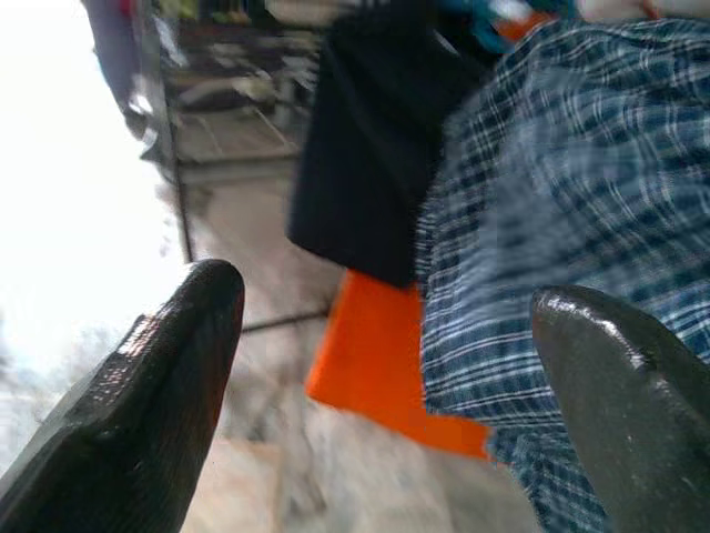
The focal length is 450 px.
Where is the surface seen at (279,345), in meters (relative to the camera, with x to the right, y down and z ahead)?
(-0.179, 0.183, 1.009)

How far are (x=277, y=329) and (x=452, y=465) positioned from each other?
47.7cm

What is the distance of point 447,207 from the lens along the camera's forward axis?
381 mm

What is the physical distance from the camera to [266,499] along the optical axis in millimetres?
775

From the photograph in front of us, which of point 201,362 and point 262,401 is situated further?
point 262,401

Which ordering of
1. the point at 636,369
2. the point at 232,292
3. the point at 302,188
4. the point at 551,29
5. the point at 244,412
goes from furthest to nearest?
the point at 244,412
the point at 302,188
the point at 551,29
the point at 232,292
the point at 636,369

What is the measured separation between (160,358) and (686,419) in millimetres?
72

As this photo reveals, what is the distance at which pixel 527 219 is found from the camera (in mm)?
298

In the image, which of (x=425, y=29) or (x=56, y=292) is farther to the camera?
(x=56, y=292)

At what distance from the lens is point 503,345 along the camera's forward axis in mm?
296

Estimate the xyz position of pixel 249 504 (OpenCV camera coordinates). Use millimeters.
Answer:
(-188, 414, 764)

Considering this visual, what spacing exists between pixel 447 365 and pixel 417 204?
18.9 centimetres

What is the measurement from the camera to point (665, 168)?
215 millimetres

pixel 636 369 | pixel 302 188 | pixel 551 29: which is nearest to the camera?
pixel 636 369

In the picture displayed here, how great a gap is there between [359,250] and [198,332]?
0.49 meters

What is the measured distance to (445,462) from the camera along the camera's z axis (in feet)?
2.83

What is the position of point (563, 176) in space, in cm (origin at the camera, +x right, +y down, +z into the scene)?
(12.5, -5.4, 26.9)

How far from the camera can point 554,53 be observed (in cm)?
26.8

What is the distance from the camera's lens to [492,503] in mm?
821

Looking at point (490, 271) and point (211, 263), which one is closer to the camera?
point (211, 263)

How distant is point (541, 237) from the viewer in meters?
0.29

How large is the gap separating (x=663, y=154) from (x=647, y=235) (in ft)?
0.13

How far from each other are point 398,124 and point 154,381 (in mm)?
419
